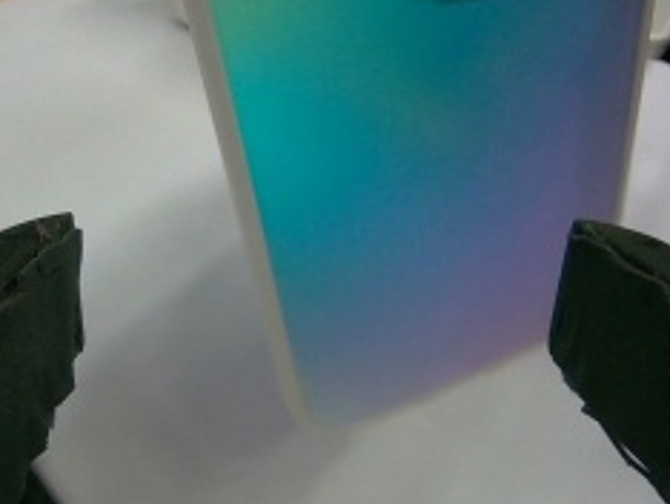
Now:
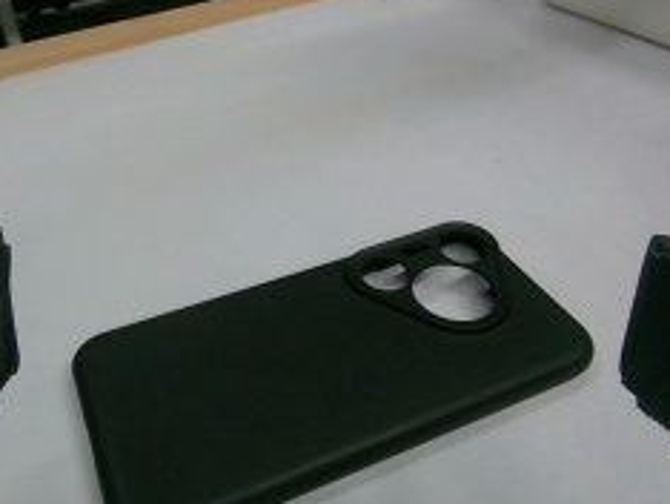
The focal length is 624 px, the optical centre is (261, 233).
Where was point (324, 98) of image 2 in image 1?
out of view
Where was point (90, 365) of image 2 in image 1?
out of view
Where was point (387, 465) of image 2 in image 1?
out of view
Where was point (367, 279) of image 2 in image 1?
out of view
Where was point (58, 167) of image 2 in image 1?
out of view
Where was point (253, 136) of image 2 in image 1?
out of view
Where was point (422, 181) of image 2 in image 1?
out of view
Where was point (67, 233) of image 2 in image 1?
out of view
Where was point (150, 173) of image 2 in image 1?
out of view
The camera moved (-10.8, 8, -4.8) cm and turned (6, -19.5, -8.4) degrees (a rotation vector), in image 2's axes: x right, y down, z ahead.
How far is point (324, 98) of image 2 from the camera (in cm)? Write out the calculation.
In image 1: out of view, so can't triangulate
Depth by eye ≈ 35.8 cm
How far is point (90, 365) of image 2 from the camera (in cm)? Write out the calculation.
In image 1: out of view, so can't triangulate
Depth by eye ≈ 20.3 cm
